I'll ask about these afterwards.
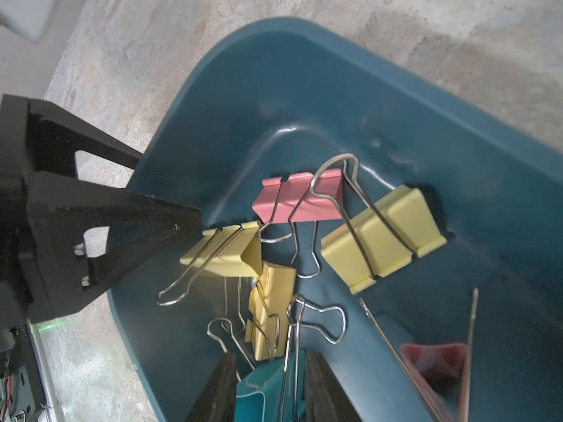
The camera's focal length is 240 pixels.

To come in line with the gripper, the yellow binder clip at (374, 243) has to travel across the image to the left.
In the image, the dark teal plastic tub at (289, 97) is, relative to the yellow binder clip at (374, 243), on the left.
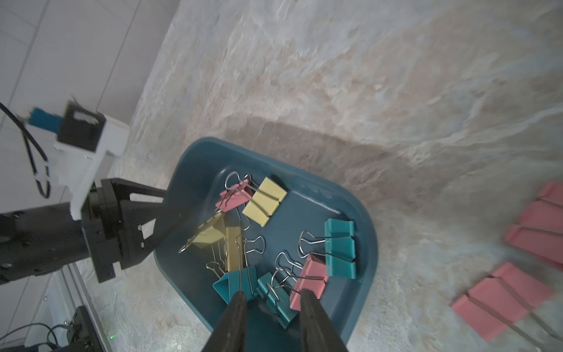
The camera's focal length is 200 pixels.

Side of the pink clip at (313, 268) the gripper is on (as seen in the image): left
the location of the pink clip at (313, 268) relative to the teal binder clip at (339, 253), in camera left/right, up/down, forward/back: 0.022 m left, 0.017 m down and 0.010 m forward
